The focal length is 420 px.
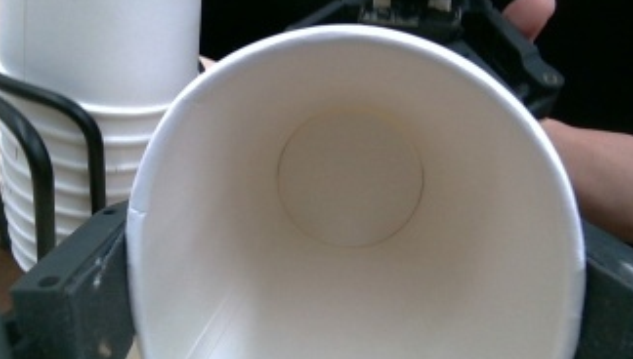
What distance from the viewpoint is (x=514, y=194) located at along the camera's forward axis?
0.081m

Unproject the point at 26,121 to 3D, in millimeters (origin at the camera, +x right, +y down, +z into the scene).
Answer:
(-96, -19, 133)

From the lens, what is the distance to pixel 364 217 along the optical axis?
0.143 m

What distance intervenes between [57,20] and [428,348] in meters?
0.158

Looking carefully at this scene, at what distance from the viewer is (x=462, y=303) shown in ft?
0.311

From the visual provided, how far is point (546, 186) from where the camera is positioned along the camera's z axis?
2.82 inches

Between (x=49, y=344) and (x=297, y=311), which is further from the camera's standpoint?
(x=297, y=311)

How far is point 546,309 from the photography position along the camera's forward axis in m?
0.075

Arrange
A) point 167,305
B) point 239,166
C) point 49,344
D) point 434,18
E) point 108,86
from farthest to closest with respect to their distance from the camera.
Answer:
point 434,18 → point 108,86 → point 239,166 → point 167,305 → point 49,344

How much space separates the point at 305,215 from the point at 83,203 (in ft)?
0.355

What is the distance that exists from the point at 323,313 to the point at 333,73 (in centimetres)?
6.4

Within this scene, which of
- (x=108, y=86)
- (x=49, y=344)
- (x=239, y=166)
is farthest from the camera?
(x=108, y=86)

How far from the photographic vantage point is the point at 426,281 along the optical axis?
0.359 feet

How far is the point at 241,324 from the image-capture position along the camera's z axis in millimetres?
97

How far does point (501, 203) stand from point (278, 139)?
6.0 centimetres

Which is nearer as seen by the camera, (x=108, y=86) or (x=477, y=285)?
(x=477, y=285)

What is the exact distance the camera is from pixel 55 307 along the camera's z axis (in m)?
0.058

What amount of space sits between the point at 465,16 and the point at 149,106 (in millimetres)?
153

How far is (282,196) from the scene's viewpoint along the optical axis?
0.142 meters

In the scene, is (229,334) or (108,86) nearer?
(229,334)

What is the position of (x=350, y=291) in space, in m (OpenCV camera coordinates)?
(0.010, 0.032, 0.122)

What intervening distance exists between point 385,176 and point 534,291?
64 mm

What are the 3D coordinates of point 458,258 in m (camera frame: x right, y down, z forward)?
(0.033, 0.018, 0.100)
